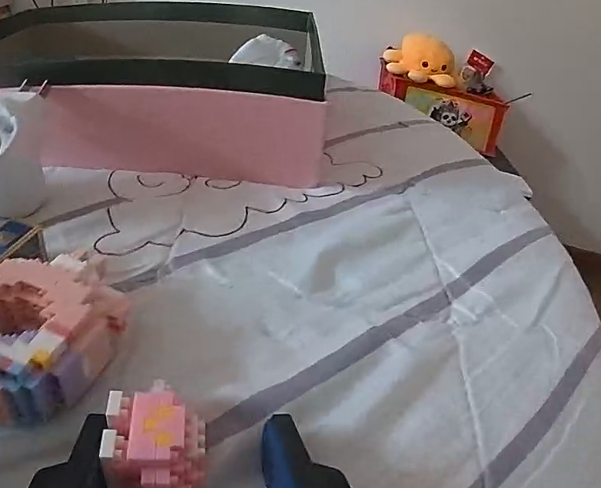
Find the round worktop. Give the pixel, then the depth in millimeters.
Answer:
(387, 277), 179 millimeters

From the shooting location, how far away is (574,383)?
5.91 inches

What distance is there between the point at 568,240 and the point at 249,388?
5.991ft

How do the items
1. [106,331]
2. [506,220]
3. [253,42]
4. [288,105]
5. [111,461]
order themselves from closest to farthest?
[111,461] < [106,331] < [288,105] < [506,220] < [253,42]

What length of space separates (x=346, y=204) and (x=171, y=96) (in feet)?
0.310

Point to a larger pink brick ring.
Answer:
[26,342]

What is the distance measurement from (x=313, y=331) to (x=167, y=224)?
0.260 ft

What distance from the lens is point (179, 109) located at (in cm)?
21.0

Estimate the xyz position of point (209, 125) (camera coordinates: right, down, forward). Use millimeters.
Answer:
(-40, -56, 215)

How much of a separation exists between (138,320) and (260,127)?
11.2 centimetres

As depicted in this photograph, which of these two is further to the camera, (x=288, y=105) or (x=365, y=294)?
(x=288, y=105)

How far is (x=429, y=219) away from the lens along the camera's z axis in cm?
22.2

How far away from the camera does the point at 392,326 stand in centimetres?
15.7

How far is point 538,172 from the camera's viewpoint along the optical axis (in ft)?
4.826

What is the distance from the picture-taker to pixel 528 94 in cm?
132.4

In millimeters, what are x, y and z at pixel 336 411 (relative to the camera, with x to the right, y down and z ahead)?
(11, 45, 125)

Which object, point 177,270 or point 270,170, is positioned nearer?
point 177,270

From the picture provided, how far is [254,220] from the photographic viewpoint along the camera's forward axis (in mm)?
199

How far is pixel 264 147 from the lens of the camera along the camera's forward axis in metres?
0.221
